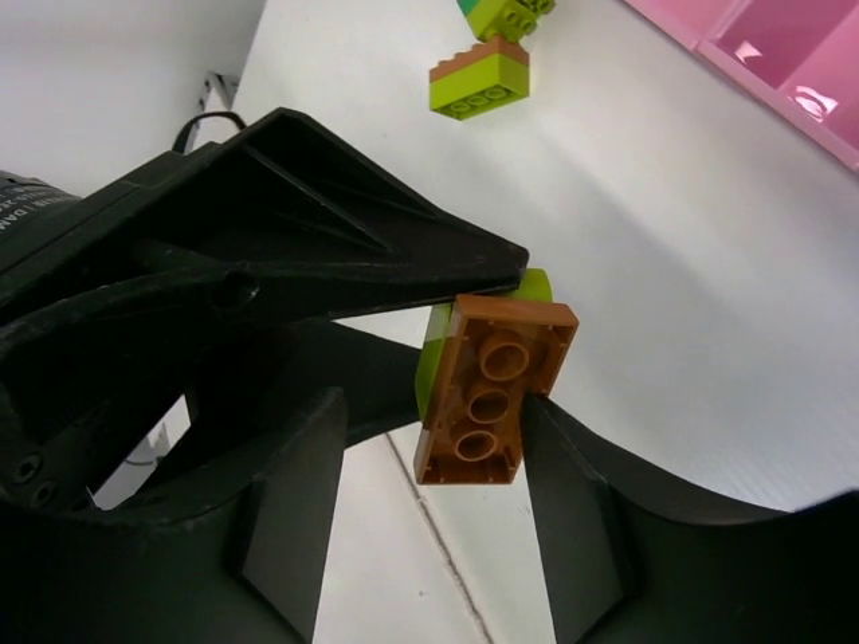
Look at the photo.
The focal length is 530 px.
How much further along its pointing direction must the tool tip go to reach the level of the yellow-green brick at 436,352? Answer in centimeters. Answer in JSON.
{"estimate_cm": 1.4}
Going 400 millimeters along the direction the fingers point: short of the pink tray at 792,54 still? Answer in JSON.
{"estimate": false}
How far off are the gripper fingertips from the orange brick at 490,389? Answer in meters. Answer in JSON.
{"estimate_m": 0.018}
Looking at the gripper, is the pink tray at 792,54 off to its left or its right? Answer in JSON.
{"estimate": "right"}
